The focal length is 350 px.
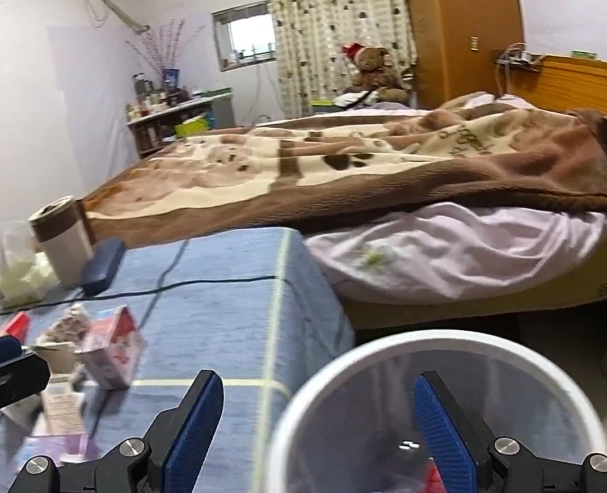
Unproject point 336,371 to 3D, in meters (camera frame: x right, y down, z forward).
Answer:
(0.025, 0.097, 0.260)

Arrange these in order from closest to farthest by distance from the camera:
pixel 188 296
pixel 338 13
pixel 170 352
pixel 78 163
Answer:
pixel 170 352 → pixel 188 296 → pixel 78 163 → pixel 338 13

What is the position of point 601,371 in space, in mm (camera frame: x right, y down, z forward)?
(828, 314, 658)

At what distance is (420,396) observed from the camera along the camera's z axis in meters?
0.103

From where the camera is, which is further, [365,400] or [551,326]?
[551,326]

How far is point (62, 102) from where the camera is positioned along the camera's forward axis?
161.5 cm

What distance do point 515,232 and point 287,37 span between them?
2419mm

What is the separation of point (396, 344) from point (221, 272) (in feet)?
0.805

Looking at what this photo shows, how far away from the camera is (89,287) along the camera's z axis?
444 millimetres

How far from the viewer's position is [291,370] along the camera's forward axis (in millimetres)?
298

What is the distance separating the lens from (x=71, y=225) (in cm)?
46.4

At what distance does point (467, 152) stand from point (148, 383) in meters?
0.942

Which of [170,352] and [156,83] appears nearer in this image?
[170,352]

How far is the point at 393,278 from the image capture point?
573 millimetres

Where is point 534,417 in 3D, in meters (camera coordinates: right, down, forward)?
(0.194, 0.137, 0.219)

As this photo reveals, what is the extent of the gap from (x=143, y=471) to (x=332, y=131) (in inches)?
55.99

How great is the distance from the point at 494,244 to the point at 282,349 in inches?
17.42

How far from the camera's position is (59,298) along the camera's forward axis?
45.8 cm

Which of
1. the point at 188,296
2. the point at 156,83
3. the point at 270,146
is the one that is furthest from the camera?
the point at 156,83

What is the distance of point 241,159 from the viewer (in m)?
1.153

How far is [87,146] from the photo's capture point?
6.152 feet

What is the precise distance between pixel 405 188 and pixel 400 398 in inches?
16.28

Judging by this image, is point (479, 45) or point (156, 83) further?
point (156, 83)
